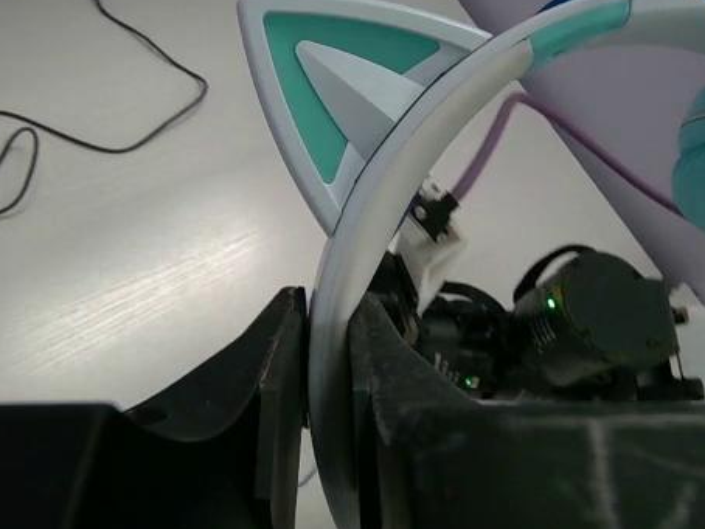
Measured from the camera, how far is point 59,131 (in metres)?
0.530

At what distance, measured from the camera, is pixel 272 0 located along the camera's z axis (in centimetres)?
11.9

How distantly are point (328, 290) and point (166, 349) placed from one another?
407 mm

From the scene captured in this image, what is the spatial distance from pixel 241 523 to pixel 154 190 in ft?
1.692

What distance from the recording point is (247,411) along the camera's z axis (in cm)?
7.7

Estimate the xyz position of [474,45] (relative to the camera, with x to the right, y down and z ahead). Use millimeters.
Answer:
(25, -45, 122)

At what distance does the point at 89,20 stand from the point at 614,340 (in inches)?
21.97

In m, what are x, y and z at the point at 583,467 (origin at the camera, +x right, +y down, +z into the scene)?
(0.012, 0.011, 0.032)

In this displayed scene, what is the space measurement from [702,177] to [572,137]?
28.42 inches

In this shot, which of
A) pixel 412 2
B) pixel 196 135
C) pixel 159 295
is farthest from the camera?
pixel 412 2

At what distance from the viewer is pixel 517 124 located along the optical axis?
0.784 m

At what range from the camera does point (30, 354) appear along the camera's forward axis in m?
0.455

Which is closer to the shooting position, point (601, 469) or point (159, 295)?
point (601, 469)

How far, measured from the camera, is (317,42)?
12.2 centimetres

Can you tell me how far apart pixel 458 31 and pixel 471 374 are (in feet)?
0.809

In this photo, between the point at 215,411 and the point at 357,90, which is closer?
the point at 215,411

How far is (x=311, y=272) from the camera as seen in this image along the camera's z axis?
57.9 centimetres

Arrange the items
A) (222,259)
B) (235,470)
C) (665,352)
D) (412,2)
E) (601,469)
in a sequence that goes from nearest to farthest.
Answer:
1. (601,469)
2. (235,470)
3. (665,352)
4. (222,259)
5. (412,2)

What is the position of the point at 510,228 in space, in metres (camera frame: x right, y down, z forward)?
(0.183, -0.042, 0.705)

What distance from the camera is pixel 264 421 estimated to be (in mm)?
82

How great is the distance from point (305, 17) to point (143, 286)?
428mm

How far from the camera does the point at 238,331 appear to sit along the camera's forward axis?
52.8 centimetres

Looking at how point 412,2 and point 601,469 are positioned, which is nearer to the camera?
point 601,469
